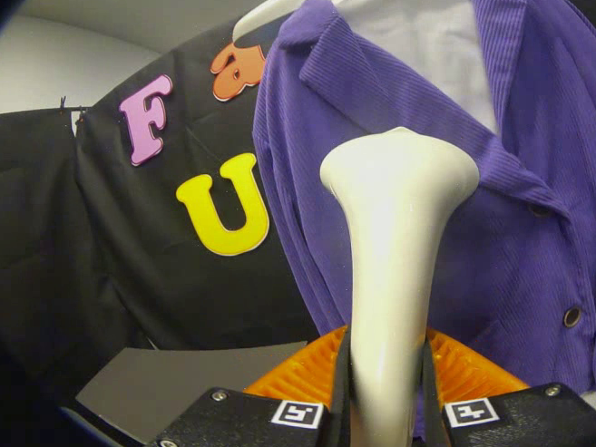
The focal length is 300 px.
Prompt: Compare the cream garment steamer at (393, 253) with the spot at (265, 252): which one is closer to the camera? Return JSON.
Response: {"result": "cream garment steamer at (393, 253)"}

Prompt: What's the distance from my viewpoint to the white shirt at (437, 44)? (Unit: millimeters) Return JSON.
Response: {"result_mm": 183}

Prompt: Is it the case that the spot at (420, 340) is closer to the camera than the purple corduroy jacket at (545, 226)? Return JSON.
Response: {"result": true}

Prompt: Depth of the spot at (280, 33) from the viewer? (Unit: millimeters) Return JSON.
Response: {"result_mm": 227}

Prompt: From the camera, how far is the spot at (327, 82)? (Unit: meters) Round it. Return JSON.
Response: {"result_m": 0.20}

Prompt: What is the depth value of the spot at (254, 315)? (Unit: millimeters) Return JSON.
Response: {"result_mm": 932}

